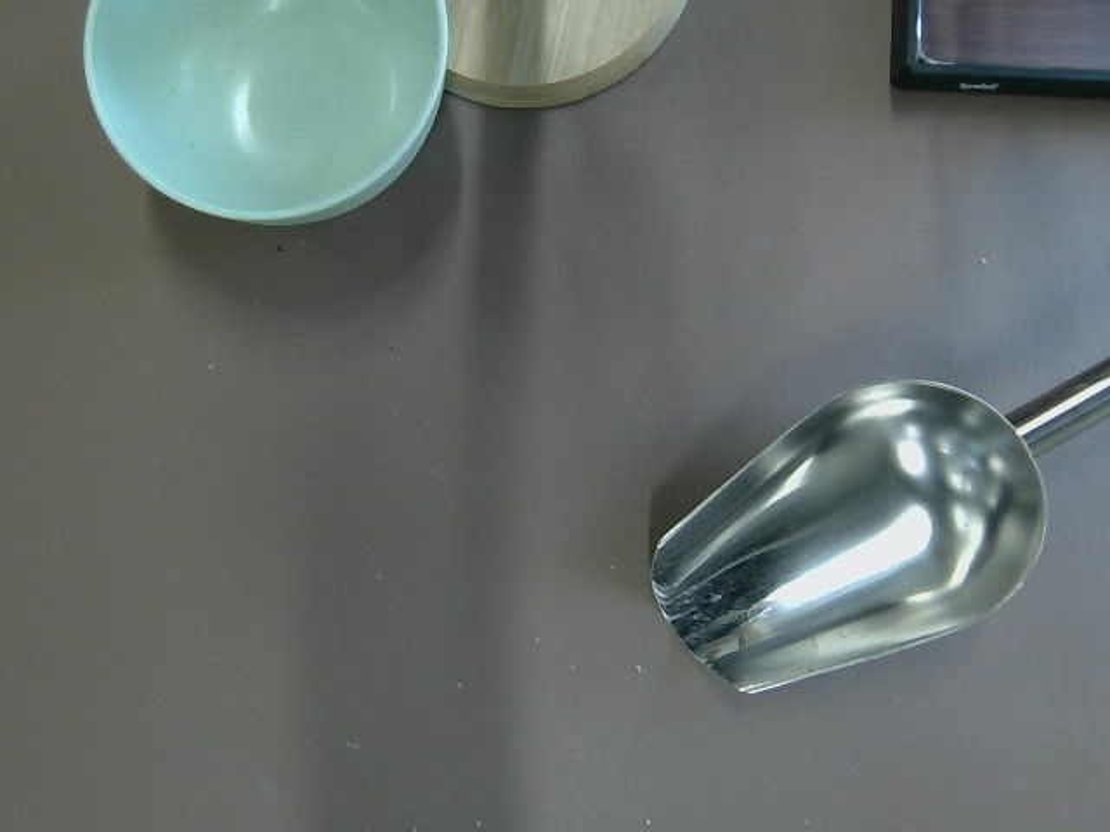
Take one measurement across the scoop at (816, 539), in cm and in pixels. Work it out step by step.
Real size ≈ 14.8 cm
Opposite edges: (655, 591), (1038, 468)
Apparent size = √((1038 − 655)² + (591 − 468)²) = 402 px
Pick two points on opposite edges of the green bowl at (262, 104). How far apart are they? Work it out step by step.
Real size ≈ 12.6 cm
Opposite edges: (96, 112), (437, 112)
Apparent size = 437 − 96 = 341 px
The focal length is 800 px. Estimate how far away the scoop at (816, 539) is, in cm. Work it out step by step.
Depth = focal length × real size ÷ apparent size = 800 × 14.8 ÷ 402 = 29.5 cm
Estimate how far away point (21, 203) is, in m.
0.349
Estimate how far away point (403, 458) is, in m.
0.340
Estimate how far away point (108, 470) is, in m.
0.342
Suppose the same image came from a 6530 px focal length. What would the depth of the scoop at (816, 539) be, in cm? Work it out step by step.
Depth = focal length × real size ÷ apparent size = 6530 × 14.8 ÷ 402 = 240.4 cm
